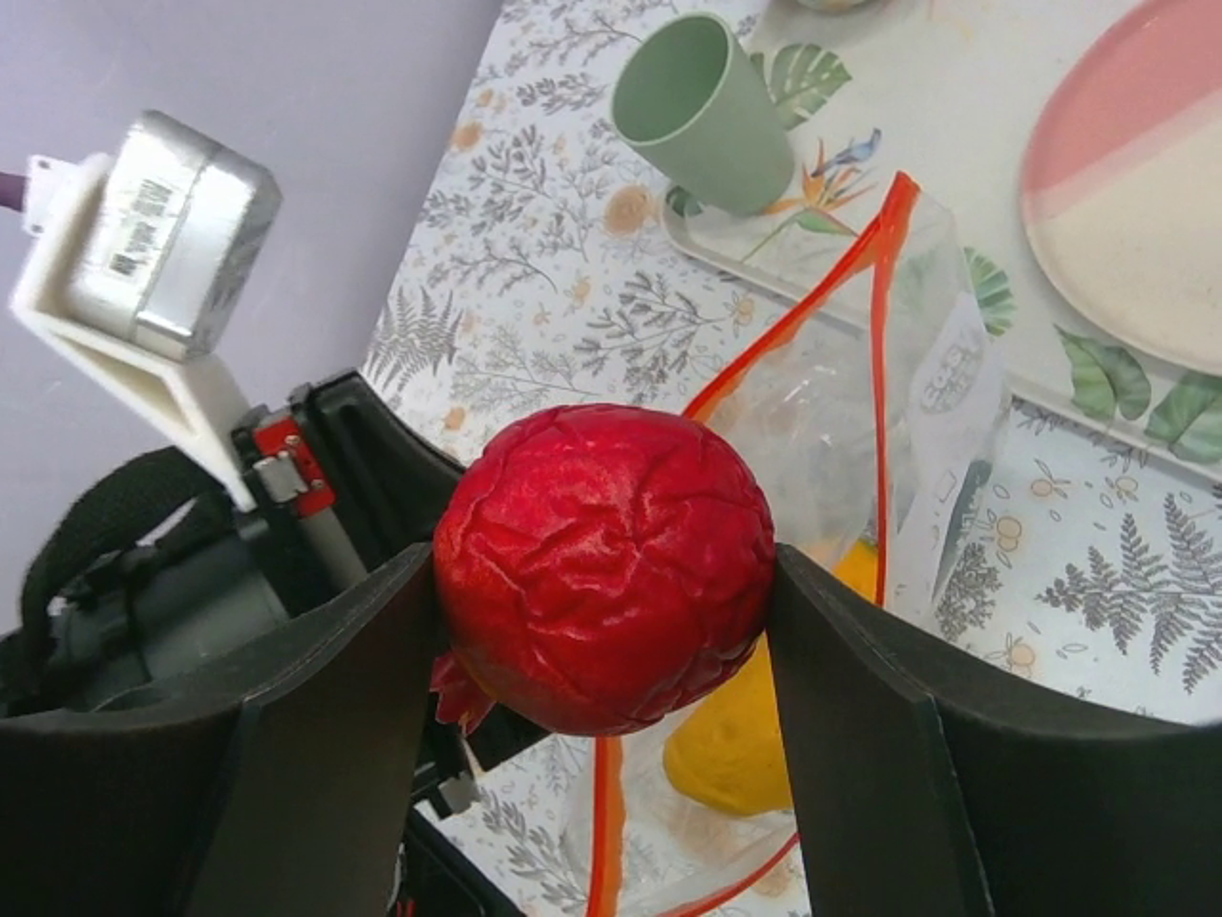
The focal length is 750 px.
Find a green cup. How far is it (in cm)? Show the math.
Position in the image: (684, 71)
Edges: (649, 39), (756, 213)
Size in pixels = √((756 - 649)² + (213 - 39)²) = 204 px
True size ≈ 11.8 cm
Distance from the camera = focal length · true size / size in pixels = 750 · 11.8 / 204 = 43.4 cm
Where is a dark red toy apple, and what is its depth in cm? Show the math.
Position in the image: (604, 545)
Edges: (435, 568), (771, 572)
Size in pixels = √((771 - 435)² + (572 - 568)²) = 336 px
True size ≈ 5.8 cm
Distance from the camera = focal length · true size / size in pixels = 750 · 5.8 / 336 = 12.9 cm
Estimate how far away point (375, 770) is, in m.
0.102
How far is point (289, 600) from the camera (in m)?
0.152
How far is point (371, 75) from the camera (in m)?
0.666
